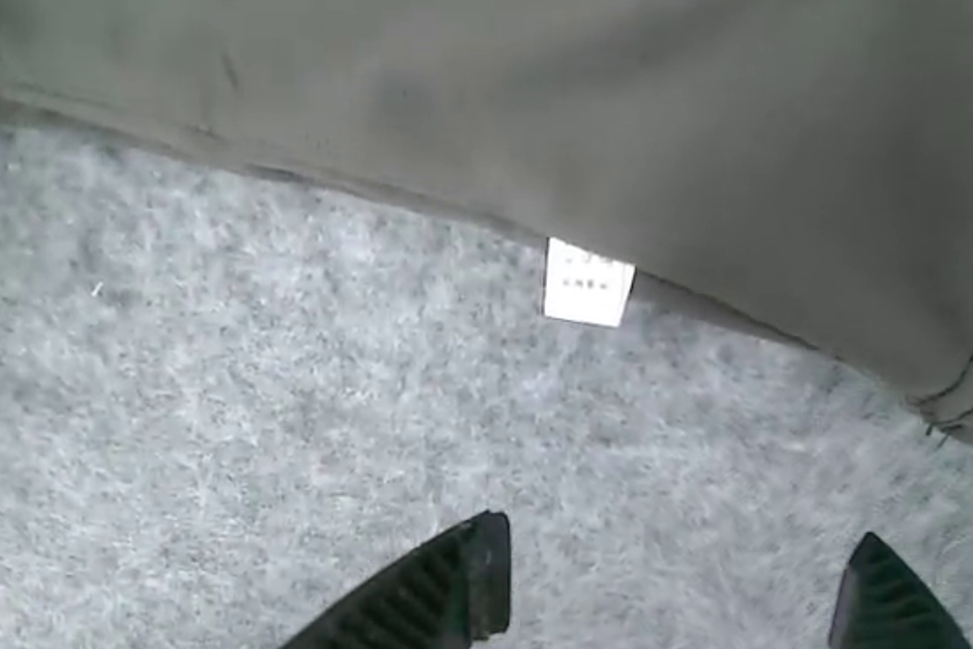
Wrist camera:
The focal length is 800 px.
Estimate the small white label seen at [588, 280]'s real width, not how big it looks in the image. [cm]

1.6 cm

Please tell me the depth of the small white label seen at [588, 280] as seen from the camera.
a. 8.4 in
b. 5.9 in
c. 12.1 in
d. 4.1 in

b

